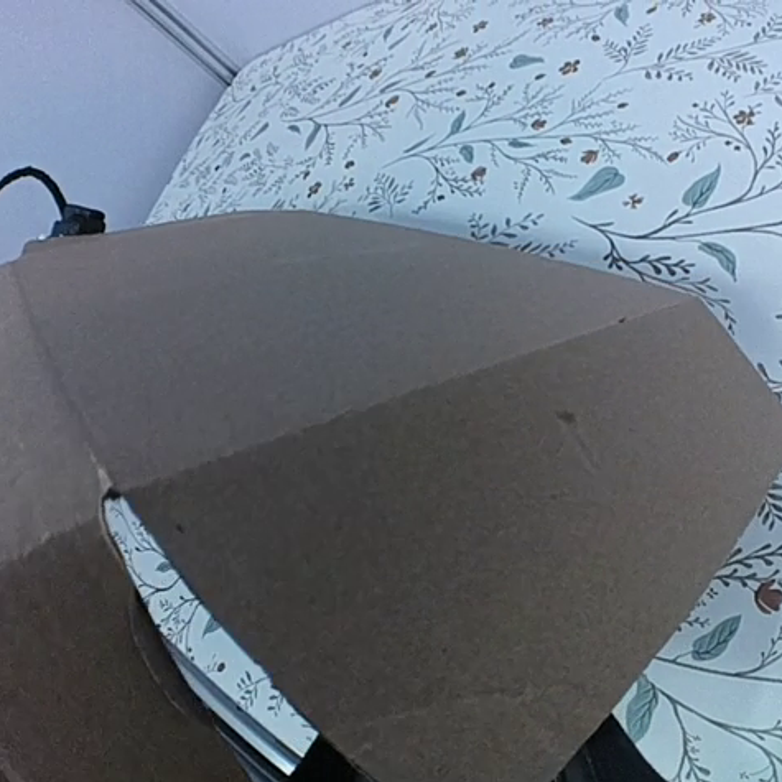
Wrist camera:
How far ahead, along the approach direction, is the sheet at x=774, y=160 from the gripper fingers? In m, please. 0.212
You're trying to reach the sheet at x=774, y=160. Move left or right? right
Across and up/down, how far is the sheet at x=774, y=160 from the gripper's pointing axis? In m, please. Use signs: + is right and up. [0.166, 0.095]
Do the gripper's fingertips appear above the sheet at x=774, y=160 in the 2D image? no
